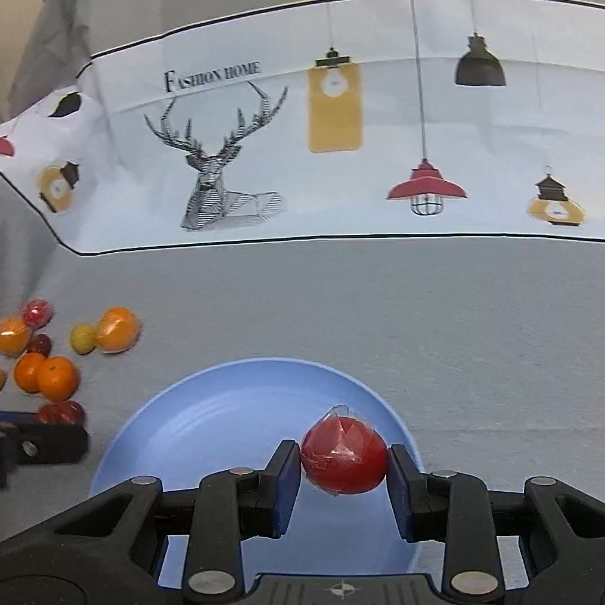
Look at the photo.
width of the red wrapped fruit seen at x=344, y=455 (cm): 2.9
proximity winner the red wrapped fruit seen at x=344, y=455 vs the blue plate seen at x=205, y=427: red wrapped fruit
